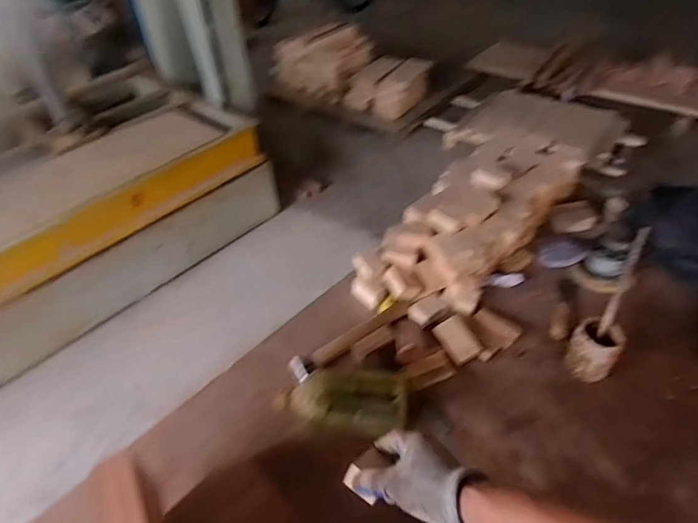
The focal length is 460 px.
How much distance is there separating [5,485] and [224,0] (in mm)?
1906

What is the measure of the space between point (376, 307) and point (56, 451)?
128.3 cm

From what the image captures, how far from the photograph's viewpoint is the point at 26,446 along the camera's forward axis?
1.450 metres

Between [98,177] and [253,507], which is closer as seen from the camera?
[253,507]

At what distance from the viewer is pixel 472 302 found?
917mm

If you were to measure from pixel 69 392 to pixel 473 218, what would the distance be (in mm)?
1519

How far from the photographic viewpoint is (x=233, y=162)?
203.2cm

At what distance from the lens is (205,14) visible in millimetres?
1836

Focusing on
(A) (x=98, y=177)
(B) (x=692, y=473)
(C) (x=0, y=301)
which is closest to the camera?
(B) (x=692, y=473)

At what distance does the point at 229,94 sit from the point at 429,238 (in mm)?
1512

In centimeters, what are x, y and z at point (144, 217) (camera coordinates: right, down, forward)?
(-85.6, -18.6, 188.5)

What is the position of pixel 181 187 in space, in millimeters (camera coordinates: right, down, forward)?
(-722, -316, 1945)

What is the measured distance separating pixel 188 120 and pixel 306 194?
68.1 cm

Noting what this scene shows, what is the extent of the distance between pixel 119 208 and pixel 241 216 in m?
0.553

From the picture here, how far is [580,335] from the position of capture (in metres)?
0.781

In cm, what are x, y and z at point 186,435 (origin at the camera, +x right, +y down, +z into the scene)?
(-27.1, 29.0, 75.7)

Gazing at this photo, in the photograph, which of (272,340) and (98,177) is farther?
(98,177)

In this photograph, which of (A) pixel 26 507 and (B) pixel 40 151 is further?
(B) pixel 40 151

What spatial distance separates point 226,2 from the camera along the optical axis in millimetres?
1868

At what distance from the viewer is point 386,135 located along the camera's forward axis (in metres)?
2.818

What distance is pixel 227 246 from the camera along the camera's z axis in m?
2.214

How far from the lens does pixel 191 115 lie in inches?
83.59

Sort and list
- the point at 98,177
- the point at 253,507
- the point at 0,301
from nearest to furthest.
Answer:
the point at 253,507, the point at 0,301, the point at 98,177
